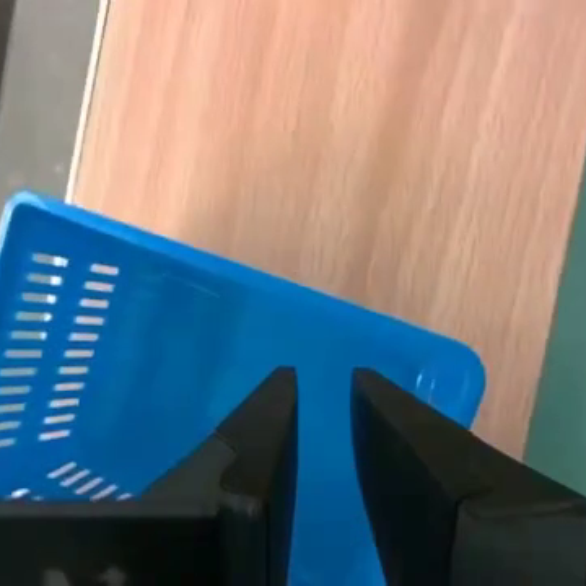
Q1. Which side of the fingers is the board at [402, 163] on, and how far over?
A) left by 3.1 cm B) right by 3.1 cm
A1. B

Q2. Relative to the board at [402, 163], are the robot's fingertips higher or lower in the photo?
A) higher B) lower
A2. B

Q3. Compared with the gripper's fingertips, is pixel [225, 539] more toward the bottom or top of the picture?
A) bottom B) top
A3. A

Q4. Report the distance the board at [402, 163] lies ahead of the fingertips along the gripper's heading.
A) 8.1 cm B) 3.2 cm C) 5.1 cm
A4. A

